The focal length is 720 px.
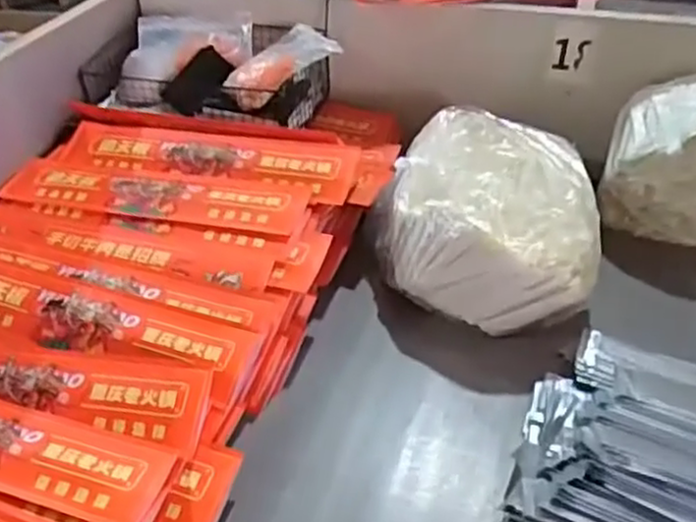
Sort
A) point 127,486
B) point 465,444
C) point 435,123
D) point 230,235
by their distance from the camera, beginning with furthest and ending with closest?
point 435,123 → point 230,235 → point 465,444 → point 127,486

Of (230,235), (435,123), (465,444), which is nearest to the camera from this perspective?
(465,444)

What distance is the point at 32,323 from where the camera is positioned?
622mm

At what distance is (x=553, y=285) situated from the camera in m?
0.630

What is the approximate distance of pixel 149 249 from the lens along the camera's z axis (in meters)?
0.665

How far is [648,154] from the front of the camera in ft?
2.458

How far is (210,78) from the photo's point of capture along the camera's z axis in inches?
33.19

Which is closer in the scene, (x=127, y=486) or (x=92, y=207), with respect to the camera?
(x=127, y=486)

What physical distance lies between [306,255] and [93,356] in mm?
207

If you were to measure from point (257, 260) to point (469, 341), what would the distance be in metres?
0.214

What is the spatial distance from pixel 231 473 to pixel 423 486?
0.487 ft

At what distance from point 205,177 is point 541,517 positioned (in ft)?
1.501

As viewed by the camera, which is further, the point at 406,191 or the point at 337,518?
the point at 406,191

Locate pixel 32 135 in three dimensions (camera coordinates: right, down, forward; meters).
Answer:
(-0.358, -0.143, 0.783)

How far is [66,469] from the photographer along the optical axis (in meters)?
0.515

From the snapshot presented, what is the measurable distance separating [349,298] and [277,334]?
121 mm

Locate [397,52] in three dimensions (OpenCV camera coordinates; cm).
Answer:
(5.8, -24.6, 85.6)

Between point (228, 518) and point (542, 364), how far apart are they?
30.9cm

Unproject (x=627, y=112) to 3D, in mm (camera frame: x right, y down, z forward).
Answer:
(296, -158, 797)

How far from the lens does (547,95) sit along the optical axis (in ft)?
2.768

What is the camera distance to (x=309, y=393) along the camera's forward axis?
0.622 meters

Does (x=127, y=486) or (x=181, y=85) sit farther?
(x=181, y=85)

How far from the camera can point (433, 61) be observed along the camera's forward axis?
85.3 cm
